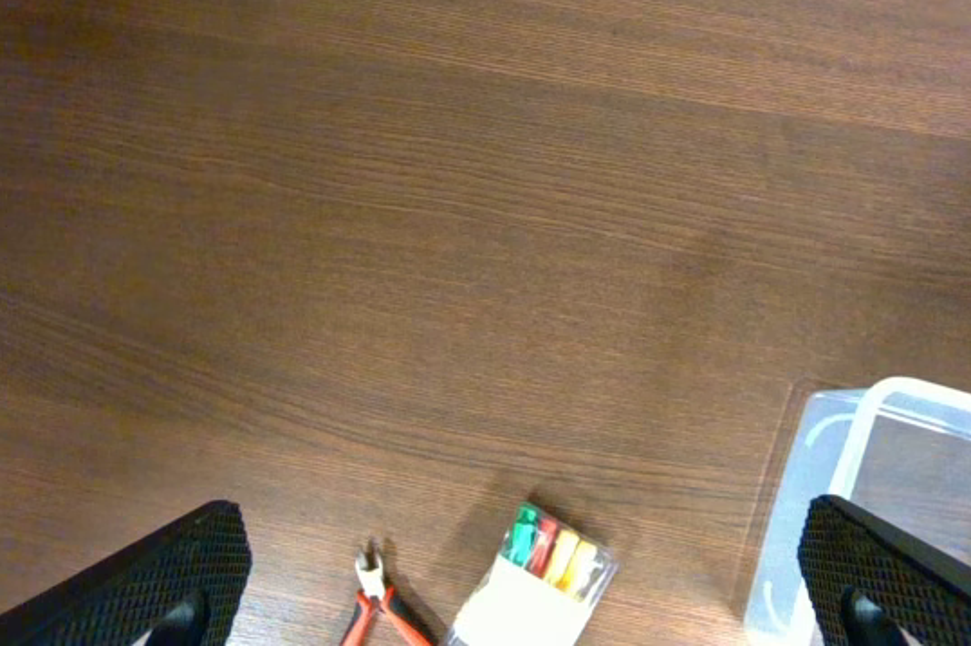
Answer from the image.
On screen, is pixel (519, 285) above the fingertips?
yes
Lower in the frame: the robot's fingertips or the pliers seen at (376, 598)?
the pliers seen at (376, 598)
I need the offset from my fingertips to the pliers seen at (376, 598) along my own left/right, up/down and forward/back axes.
left by 98 millimeters, then down by 253 millimeters, then forward by 189 millimeters
